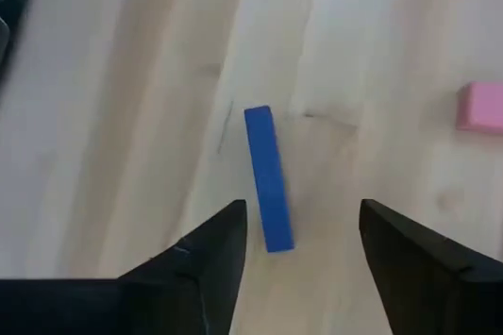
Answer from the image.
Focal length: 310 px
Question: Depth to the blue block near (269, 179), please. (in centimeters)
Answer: About 15.6 centimeters.

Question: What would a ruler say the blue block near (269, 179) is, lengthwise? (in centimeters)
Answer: About 7.5 centimeters.

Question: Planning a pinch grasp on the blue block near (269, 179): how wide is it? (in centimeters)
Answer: About 1.4 centimeters.

